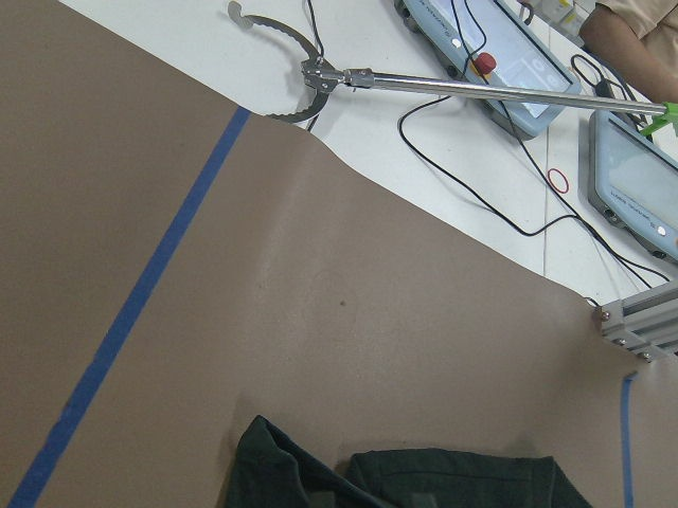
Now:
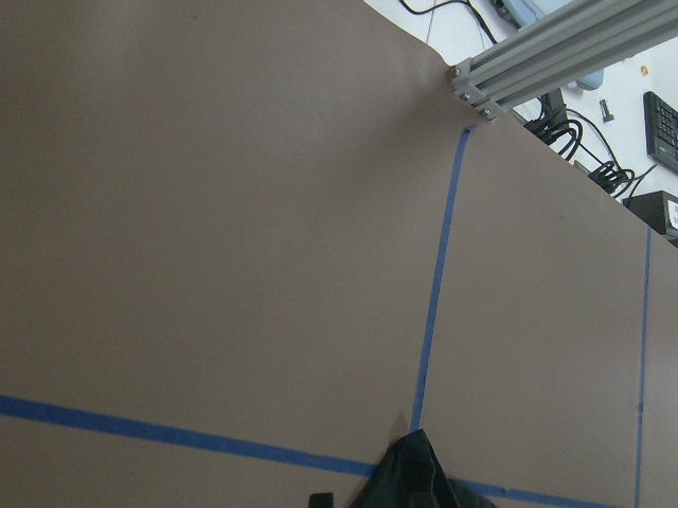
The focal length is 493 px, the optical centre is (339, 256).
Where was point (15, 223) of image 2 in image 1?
out of view
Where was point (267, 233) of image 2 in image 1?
out of view
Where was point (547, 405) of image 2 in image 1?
out of view
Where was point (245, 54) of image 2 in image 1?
[383, 425]
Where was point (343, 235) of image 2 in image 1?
out of view
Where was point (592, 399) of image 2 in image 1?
out of view
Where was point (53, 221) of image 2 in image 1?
out of view
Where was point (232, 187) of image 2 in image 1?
out of view
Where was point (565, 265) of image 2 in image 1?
out of view
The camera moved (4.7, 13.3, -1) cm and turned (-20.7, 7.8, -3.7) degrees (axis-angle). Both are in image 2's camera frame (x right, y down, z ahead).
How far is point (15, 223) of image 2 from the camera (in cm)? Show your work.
In image 1: out of view, so can't triangulate
Depth by eye ≈ 26.2 cm
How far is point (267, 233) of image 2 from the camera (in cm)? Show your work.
In image 1: out of view, so can't triangulate
Depth by eye ≈ 34.6 cm
